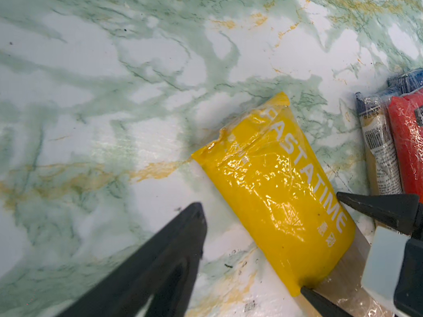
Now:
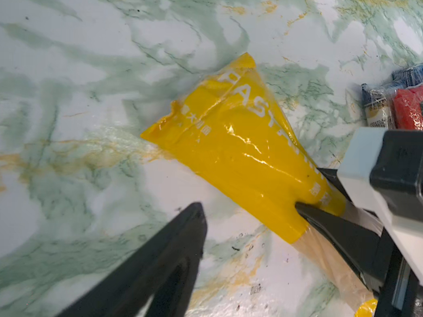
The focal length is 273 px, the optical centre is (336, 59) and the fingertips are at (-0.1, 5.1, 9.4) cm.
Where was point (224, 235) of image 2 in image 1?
[216, 253]
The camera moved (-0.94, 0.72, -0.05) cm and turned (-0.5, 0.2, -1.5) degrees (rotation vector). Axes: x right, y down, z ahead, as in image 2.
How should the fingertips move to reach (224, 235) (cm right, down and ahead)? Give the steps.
Match in image 1: (216, 253)
Lens distortion: small
Without the rotation = (216, 253) rotated by (0.5, -0.2, 1.5) degrees = (211, 247)
Shift in x = 211 - 224 = -13 px
Pixels from centre = 211 - 336 = -125 px
Depth = (focal length * move right - pixels from centre * move ahead) / shift = (273 * (-0.94) - (-125) * (-0.05)) / (-13) = (-256.62 - 6.25) / (-13) = -262.87 / (-13) = 20.2 cm
Right of the camera: about -8.4 cm
Down from the camera: about 12.3 cm
From the fingertips = (right, down, depth) - fingertips = (-8.4, 12.3, 20.2) - (-0.1, 5.1, 9.4) = (-8.3, 7.2, 10.8) cm
If I closed now, would that point be between the fingertips? no
